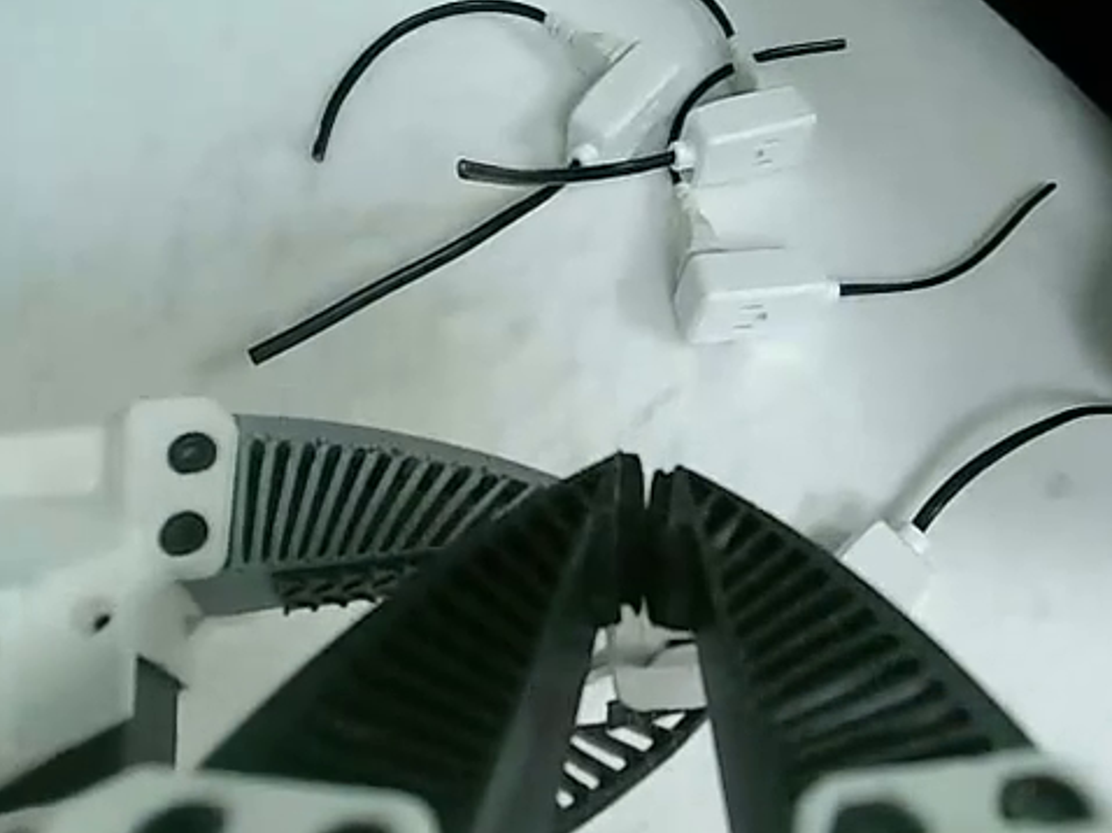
Q: From this photo, how wide is the plug at (752, 136)?
A: About 3.3 cm.
Q: What length does the plug at (752, 136) have?
A: I'd say 5.5 cm.
